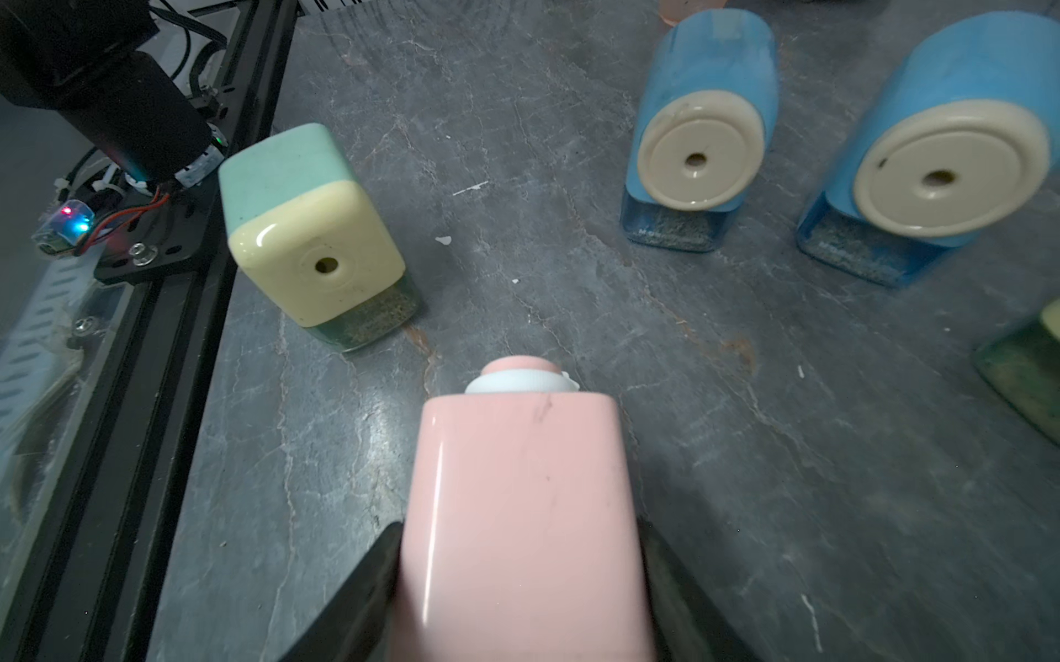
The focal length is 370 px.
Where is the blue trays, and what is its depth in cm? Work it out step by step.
Pixel: (671, 229)
Opposite edges: (620, 215), (722, 234)
Span in the image = √((722 - 620)² + (234 - 215)²) = 104 px
Real span ≈ 5.3 cm
Depth = focal length · real span / span in the image = 370 · 5.3 / 104 = 18.9 cm
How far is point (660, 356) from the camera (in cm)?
18.0
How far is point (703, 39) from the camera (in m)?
0.153
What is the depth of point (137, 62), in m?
0.227
